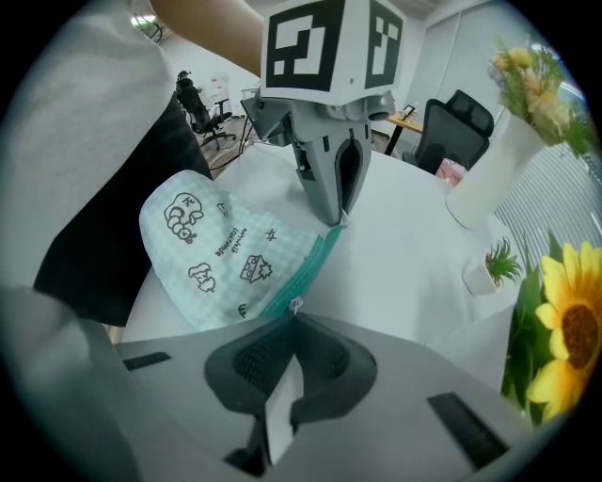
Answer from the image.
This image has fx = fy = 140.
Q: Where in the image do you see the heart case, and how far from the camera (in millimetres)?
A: No heart case in view, so I can't say.
